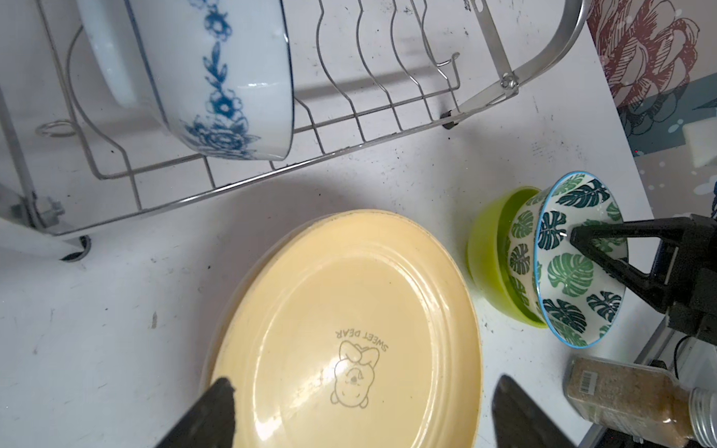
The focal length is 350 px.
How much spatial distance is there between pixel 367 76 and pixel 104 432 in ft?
0.934

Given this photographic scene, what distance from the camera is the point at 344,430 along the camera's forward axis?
238mm

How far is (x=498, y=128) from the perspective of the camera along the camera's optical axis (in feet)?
1.272

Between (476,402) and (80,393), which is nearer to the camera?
(80,393)

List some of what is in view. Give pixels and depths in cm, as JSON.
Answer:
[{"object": "lime green bowl", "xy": [491, 243], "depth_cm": 28.7}]

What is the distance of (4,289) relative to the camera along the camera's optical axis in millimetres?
178

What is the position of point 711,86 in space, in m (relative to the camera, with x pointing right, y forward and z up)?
(0.527, 0.501, 0.193)

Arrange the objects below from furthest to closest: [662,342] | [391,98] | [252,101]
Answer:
1. [662,342]
2. [391,98]
3. [252,101]

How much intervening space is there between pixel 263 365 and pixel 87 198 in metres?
0.132

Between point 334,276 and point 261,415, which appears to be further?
point 334,276

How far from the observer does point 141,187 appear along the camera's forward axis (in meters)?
0.210

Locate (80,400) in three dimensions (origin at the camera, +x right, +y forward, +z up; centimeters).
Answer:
(-14.3, 18.9, -8.4)

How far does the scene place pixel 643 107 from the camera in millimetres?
577

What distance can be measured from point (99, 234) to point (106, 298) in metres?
0.033

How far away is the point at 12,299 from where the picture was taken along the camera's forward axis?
0.586 feet

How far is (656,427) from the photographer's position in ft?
1.051

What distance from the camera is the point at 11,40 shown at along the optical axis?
185mm

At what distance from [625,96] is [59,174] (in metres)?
0.771
